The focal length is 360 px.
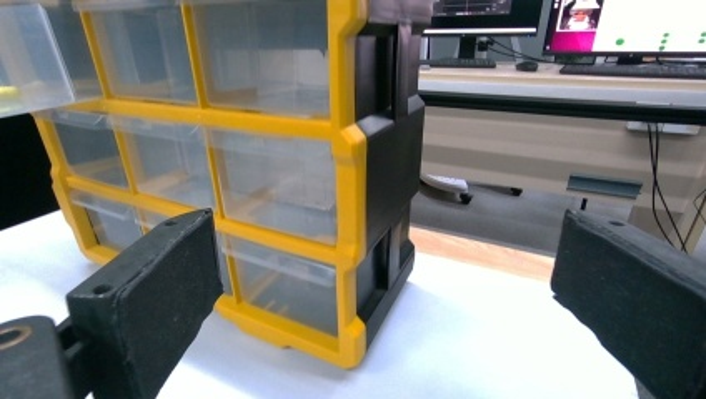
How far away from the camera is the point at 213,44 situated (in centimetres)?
24.9

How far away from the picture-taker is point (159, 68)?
11.18 inches

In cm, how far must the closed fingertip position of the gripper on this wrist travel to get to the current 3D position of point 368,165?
13.3

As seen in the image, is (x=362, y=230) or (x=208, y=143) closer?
(x=362, y=230)

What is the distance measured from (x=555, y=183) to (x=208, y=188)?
1354 mm

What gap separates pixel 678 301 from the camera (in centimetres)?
6.3

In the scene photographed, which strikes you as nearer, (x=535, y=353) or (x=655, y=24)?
(x=535, y=353)

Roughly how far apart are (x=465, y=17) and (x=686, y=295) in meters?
1.763

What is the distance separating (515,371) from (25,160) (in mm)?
1561

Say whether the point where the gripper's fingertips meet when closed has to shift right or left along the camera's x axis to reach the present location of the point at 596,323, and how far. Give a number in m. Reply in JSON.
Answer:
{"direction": "right", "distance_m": 0.046}

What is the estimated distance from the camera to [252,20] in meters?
0.229

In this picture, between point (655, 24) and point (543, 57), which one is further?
point (543, 57)

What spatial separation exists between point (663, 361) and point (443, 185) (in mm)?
2122

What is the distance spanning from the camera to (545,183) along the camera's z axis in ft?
4.452

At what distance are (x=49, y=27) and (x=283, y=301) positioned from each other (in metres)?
0.291

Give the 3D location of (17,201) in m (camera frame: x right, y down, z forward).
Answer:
(-1.133, 0.010, 1.216)

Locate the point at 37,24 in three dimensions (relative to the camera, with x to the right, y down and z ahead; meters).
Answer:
(-0.240, -0.134, 0.275)

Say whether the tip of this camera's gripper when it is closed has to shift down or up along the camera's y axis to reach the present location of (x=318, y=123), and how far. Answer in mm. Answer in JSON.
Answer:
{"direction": "up", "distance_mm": 54}

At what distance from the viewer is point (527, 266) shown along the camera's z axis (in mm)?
464

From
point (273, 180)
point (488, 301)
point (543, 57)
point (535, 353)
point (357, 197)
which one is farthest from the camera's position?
point (543, 57)

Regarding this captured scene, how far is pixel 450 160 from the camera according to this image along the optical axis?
1.481 metres

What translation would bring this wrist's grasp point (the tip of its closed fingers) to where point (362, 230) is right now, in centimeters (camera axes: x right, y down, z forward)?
(-0.2, 1.5, 13.9)

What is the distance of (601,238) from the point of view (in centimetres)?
7.8

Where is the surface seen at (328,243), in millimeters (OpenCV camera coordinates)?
(-17, 33, 269)

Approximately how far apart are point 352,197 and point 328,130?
1.81 inches

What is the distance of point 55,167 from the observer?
16.07 inches

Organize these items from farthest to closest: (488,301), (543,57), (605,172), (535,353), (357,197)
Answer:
(543,57), (605,172), (488,301), (535,353), (357,197)
